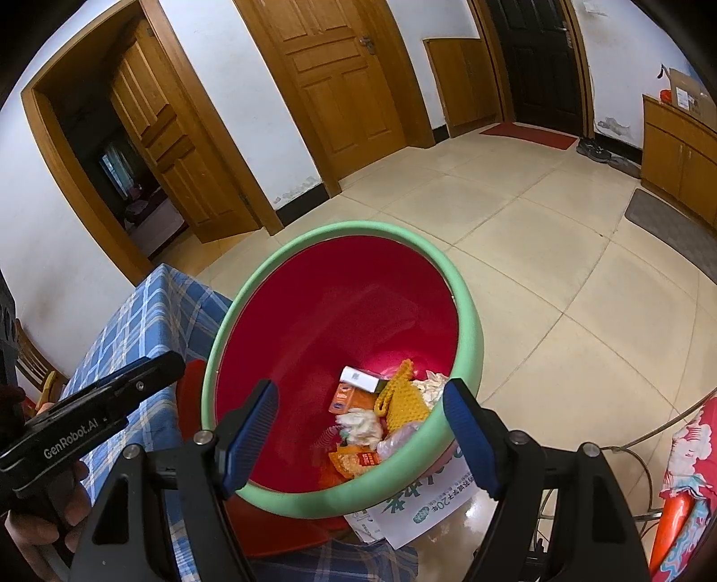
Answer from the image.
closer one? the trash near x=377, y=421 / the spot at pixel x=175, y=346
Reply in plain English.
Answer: Between the trash near x=377, y=421 and the spot at pixel x=175, y=346, the one closer to the camera is the spot at pixel x=175, y=346.
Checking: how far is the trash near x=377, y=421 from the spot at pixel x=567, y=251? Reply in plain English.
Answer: Straight-line distance, the trash near x=377, y=421 to the spot at pixel x=567, y=251: 95.1 centimetres.
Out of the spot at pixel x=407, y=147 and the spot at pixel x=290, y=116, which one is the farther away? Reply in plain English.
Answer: Checking the spot at pixel x=407, y=147 against the spot at pixel x=290, y=116, the farther from the camera turns out to be the spot at pixel x=407, y=147.
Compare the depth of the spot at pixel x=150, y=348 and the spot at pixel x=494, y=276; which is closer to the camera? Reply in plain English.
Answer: Comparing the spot at pixel x=150, y=348 and the spot at pixel x=494, y=276, the smaller distance from the camera belongs to the spot at pixel x=150, y=348.
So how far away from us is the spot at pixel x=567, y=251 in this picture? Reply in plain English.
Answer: Along the camera's viewing axis, the spot at pixel x=567, y=251 is 79.3 centimetres out.
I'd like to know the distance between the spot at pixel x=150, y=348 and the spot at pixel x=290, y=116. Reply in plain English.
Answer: The segment joining the spot at pixel x=150, y=348 and the spot at pixel x=290, y=116 has a length of 153.4 centimetres.
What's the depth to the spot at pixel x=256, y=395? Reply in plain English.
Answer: The camera is separated from the spot at pixel x=256, y=395 by 9.7 centimetres.
